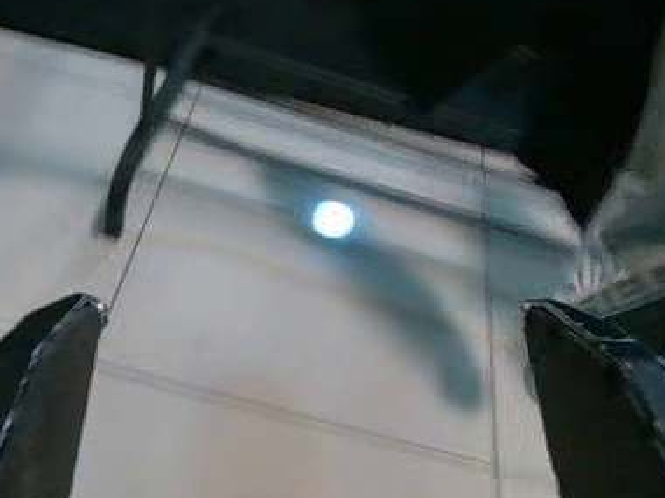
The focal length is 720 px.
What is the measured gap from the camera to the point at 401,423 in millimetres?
937

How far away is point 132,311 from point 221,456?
0.217 m

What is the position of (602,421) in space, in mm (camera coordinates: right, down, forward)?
(33, 21, 90)

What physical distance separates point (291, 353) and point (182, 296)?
0.163 metres

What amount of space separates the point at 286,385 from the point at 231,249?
21.5 centimetres

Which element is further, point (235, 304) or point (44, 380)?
point (235, 304)

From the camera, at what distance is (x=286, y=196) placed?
3.609ft

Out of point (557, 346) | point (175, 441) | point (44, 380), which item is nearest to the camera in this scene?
point (44, 380)

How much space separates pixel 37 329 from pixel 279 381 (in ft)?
2.748

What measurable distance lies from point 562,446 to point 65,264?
2.980 feet

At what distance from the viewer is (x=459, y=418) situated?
0.966 meters

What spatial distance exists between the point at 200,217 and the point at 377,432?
0.389 metres

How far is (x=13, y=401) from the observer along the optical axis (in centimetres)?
7.6

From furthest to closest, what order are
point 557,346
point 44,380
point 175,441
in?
point 175,441, point 557,346, point 44,380

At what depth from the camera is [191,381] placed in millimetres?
875

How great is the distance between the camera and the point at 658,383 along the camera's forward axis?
3.38 inches

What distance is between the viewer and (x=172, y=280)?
947 mm

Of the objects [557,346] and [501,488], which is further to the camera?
[501,488]

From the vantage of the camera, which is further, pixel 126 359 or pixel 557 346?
pixel 126 359

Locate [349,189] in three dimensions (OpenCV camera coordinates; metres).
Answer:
(0.024, -0.095, 1.141)

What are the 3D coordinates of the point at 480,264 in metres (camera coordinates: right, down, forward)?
(0.225, 0.024, 1.123)

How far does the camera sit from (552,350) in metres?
0.109

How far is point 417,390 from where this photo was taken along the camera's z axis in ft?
3.185
